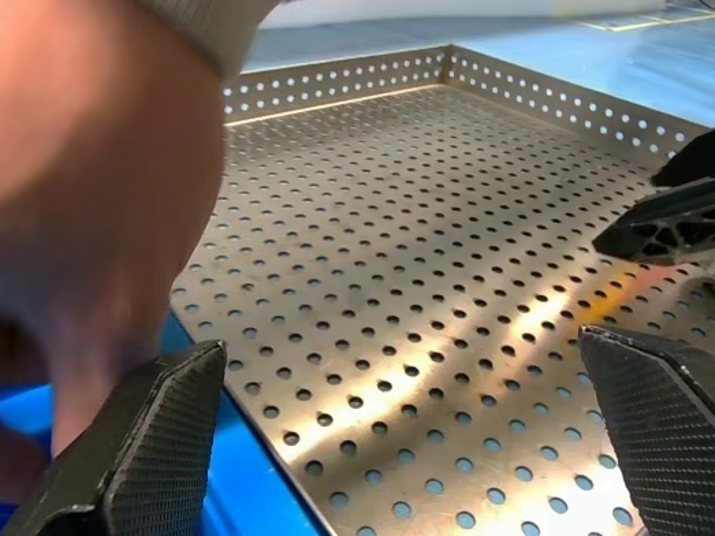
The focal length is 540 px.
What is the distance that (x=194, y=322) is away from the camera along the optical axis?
25.4 cm

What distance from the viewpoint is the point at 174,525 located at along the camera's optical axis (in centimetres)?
7.6

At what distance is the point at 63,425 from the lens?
0.103 metres

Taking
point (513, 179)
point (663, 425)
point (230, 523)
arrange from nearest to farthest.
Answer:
1. point (663, 425)
2. point (230, 523)
3. point (513, 179)

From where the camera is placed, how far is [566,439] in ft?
0.691

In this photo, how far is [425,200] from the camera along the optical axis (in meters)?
0.369

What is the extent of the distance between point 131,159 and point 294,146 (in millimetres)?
349

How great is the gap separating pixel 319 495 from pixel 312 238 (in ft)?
0.551

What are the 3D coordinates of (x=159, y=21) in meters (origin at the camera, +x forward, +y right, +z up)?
(0.094, -0.035, 0.043)

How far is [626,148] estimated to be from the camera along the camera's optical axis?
1.472ft

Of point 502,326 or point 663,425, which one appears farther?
point 502,326

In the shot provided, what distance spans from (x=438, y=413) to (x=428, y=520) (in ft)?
0.155

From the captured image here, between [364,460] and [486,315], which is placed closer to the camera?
[364,460]

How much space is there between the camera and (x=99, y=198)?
0.091m

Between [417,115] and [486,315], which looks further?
[417,115]

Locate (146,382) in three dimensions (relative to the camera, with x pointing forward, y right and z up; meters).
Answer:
(0.079, -0.031, -0.017)

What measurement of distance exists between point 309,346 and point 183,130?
154 millimetres

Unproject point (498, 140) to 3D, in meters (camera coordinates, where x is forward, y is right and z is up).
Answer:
(0.462, 0.119, 0.108)

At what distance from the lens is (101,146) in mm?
89

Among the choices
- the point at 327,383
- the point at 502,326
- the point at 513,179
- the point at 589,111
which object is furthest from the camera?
the point at 589,111

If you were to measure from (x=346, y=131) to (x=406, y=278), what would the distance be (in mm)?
214

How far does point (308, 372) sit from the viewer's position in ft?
0.761
